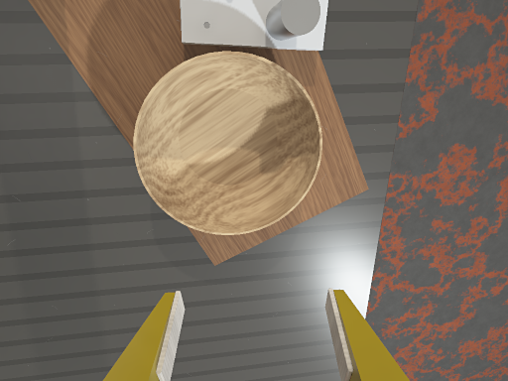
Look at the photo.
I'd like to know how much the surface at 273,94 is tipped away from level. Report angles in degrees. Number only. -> 45
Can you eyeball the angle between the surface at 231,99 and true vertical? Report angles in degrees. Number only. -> 90
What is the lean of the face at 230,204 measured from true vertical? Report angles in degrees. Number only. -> 40
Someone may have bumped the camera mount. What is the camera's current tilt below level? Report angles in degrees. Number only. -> 66
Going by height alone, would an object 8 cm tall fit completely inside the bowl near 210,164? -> no
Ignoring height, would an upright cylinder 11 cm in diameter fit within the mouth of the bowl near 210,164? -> yes
